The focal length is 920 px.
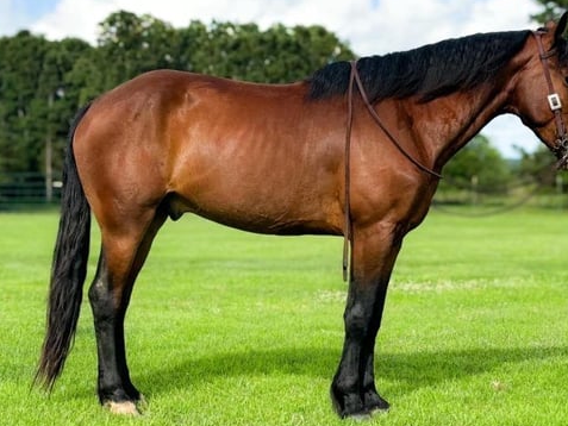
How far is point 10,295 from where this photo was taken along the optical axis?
12.7 metres

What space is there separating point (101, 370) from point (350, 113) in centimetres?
241

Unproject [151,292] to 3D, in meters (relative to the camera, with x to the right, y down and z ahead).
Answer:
(-1.88, 1.12, 13.19)

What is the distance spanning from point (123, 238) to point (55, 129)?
170 ft

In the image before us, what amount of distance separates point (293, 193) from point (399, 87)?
1.01m

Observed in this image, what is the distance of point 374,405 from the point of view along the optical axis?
6.17m

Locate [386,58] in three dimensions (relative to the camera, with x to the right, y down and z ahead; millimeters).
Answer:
(699, -1052, 6225)

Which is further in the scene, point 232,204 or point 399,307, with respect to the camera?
point 399,307

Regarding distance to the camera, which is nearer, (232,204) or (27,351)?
(232,204)

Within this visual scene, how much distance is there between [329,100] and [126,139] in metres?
1.39

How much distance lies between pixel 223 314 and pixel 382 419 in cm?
511

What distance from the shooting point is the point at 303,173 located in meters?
6.11

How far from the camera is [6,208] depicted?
45.3 meters

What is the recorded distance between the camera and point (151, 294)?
12891 mm

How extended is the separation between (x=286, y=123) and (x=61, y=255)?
187cm

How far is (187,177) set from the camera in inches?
245

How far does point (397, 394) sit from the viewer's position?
6.69 m

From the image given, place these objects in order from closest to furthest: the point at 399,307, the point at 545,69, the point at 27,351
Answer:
the point at 545,69 → the point at 27,351 → the point at 399,307

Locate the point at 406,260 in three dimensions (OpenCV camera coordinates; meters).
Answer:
(2.54, 0.97, 19.06)

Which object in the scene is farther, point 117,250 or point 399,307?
point 399,307

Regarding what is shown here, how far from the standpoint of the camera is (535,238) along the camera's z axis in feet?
87.6

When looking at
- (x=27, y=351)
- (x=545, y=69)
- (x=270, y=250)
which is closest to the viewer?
(x=545, y=69)

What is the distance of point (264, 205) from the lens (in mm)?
6158
